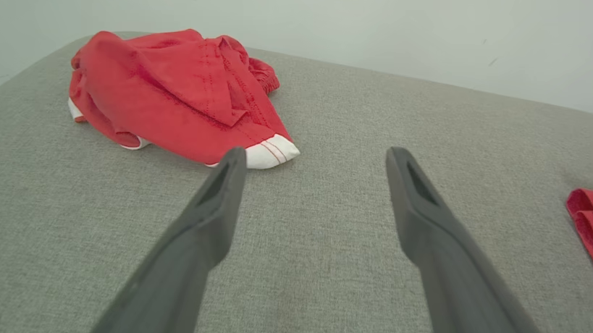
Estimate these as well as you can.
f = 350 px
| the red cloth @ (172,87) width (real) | 14.8cm. |
